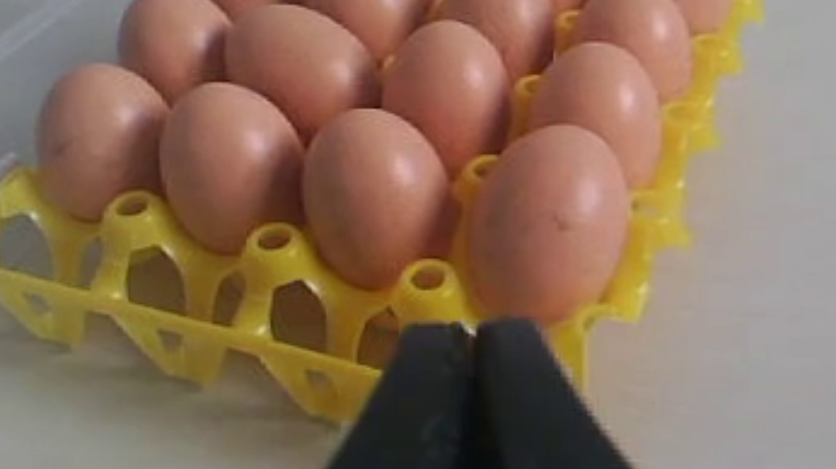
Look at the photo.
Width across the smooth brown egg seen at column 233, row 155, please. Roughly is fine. about 0.04m
